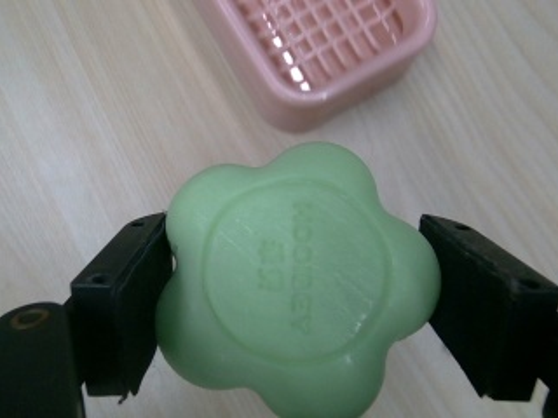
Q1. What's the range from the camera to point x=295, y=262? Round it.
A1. That's 7 cm.

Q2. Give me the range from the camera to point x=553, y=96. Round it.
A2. 20 cm, roughly.

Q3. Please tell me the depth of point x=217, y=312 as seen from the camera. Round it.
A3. The camera is 7 cm from point x=217, y=312.

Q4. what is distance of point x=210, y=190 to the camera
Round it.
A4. About 8 cm from the camera.

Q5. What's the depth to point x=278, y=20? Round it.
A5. It's roughly 18 cm from the lens.

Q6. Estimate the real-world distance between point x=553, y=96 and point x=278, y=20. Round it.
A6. 15 cm

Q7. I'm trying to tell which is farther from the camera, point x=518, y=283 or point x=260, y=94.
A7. Point x=260, y=94 is deeper.

